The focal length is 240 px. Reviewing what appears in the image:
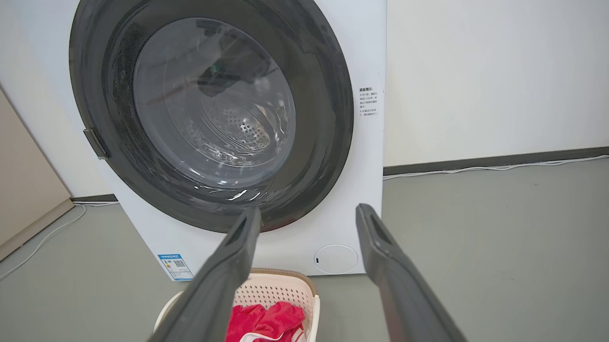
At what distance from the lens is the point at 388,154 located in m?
0.913

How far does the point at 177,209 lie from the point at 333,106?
0.391 metres

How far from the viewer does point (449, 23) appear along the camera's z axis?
0.682 metres

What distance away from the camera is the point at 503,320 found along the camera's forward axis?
0.478 metres

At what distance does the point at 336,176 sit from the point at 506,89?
0.753 m

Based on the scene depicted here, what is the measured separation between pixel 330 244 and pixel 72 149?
4.080ft

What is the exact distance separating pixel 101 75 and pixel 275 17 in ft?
1.012

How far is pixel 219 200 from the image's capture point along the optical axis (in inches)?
19.79

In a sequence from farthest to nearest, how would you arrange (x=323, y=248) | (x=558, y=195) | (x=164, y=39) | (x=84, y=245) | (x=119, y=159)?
1. (x=84, y=245)
2. (x=558, y=195)
3. (x=323, y=248)
4. (x=119, y=159)
5. (x=164, y=39)

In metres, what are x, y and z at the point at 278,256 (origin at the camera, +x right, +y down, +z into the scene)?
(-0.066, 0.215, 0.601)

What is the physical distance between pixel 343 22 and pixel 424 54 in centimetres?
51.0

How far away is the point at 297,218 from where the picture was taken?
490 millimetres

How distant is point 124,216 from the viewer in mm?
1086

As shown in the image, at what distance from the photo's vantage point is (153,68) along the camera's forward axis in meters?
0.411

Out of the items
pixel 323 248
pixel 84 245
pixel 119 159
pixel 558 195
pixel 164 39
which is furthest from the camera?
pixel 84 245

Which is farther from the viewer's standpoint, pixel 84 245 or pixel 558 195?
pixel 84 245

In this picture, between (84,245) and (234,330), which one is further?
(84,245)

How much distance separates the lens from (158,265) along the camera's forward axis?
0.786 metres

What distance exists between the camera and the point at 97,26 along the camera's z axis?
34.7 cm

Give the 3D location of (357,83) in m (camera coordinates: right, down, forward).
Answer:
(0.088, -0.145, 0.394)

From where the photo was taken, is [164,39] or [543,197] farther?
[543,197]

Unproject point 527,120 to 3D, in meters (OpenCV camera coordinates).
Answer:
(0.786, -0.179, 0.817)

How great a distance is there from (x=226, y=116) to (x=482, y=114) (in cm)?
85.4
